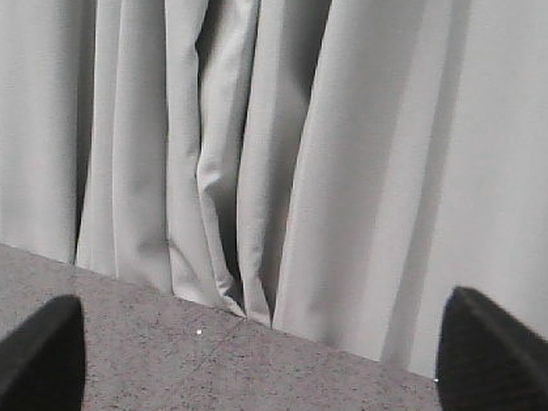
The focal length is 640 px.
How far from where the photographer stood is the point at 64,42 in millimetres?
641

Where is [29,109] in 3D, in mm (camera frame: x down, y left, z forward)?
(-100, 254, 662)

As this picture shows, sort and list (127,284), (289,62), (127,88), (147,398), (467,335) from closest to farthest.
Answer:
(467,335) < (147,398) < (289,62) < (127,88) < (127,284)

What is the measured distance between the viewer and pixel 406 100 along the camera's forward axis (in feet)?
1.834

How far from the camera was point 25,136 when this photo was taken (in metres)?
0.673

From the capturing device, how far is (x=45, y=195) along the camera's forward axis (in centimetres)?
68.5

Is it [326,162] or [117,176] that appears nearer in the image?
[326,162]

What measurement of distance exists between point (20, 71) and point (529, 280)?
52.3cm

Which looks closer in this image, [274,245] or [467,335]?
[467,335]

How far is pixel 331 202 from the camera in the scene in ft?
1.880

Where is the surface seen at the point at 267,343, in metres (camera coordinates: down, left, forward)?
(0.125, 0.006, 0.595)

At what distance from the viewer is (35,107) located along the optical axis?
0.658 metres

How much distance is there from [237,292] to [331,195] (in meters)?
0.143

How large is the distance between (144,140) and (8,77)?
170 millimetres

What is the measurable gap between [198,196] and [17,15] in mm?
263

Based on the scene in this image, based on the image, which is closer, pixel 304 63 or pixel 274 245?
pixel 304 63

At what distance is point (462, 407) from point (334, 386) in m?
0.453

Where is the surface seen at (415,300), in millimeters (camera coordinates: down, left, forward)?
(87, -131, 602)

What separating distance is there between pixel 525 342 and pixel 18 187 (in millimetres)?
678

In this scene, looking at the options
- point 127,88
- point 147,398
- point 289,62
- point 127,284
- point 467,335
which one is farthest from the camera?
point 127,284

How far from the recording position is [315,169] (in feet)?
1.840

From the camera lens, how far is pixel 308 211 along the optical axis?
57.3cm

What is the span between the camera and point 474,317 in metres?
0.101
